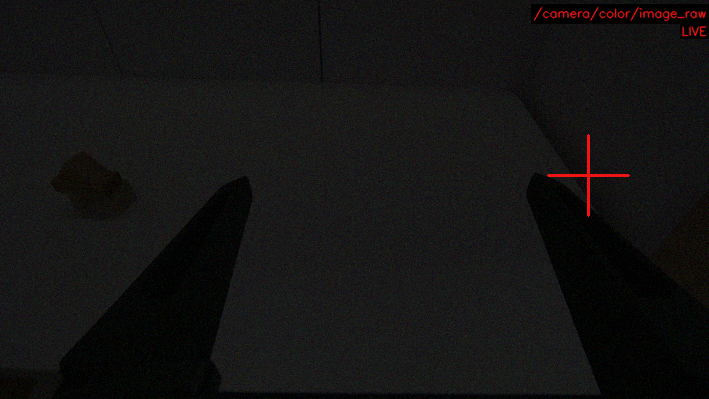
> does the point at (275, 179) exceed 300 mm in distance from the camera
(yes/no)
yes
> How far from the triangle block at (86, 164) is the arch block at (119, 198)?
58 mm
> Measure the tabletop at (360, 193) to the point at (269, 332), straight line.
214 mm
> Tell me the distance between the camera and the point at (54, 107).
622 mm
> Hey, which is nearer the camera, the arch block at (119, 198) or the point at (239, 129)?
the arch block at (119, 198)
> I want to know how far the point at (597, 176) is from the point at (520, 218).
157 mm
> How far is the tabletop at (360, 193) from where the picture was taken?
454 mm
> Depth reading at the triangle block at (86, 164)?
414 mm
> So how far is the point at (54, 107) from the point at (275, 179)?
480 mm
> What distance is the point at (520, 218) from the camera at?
426 mm
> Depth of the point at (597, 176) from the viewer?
472 mm
